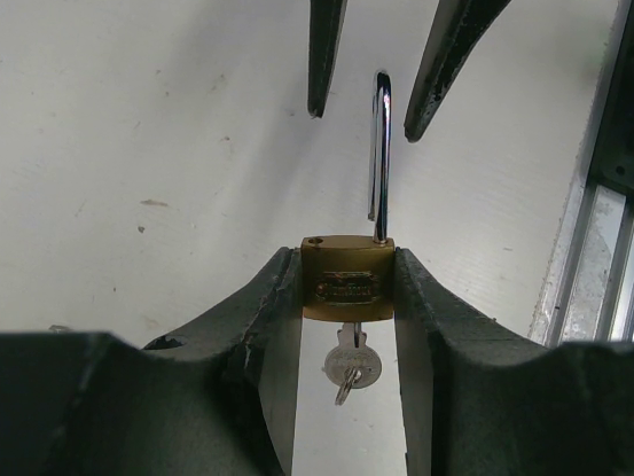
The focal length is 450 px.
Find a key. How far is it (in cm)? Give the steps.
Location: (353, 366)
Endpoints: (326, 373), (369, 348)
Size in the image = √((369 - 326)² + (373 - 348)²) = 50 px
Real size ≈ 1.8 cm
Depth = focal length · real size / size in the image = 450 · 1.8 / 50 = 16.2 cm
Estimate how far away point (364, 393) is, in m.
0.245
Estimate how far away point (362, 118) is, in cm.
28.9
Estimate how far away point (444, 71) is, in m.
0.131
